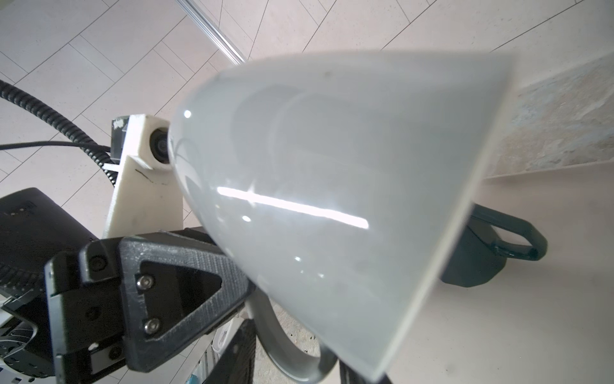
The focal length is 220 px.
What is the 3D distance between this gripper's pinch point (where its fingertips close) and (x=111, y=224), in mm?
144

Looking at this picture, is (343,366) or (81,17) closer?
(343,366)

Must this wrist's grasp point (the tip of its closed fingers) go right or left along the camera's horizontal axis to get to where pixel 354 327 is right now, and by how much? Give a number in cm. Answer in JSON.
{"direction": "right", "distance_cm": 1.8}

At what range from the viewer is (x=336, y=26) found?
49.4 cm

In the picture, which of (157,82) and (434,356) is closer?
(434,356)

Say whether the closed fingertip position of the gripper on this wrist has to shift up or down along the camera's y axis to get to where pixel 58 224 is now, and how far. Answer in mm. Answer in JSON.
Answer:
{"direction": "up", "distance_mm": 36}

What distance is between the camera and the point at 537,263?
0.22 metres

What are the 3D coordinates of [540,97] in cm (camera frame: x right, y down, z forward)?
(37.5, -15.3, 33.3)

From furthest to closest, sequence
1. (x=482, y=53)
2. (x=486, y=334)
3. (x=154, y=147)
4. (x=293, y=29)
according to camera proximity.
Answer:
(x=293, y=29)
(x=482, y=53)
(x=486, y=334)
(x=154, y=147)

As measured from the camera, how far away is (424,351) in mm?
244

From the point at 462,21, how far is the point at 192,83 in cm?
74.1

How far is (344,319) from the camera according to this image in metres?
0.07

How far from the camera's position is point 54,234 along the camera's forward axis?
163mm

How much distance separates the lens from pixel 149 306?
12.6cm

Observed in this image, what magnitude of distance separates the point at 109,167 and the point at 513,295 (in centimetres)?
38.6

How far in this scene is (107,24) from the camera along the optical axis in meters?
0.65

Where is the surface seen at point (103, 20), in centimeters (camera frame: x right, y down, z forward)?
(-57.8, -51.1, 64.4)

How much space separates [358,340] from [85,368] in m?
0.15

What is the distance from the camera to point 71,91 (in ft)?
2.01

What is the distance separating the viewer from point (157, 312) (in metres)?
0.13

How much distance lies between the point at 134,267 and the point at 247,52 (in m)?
0.80

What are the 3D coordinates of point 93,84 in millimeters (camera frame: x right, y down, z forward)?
(-596, -328, 632)

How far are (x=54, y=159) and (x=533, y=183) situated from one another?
101.5 cm

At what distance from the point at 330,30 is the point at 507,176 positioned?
460mm

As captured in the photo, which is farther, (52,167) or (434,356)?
(52,167)

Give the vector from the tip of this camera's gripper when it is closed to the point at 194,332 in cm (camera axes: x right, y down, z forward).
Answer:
(-5.6, 1.5, 2.2)

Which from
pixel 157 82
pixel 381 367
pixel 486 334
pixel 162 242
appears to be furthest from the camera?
pixel 157 82
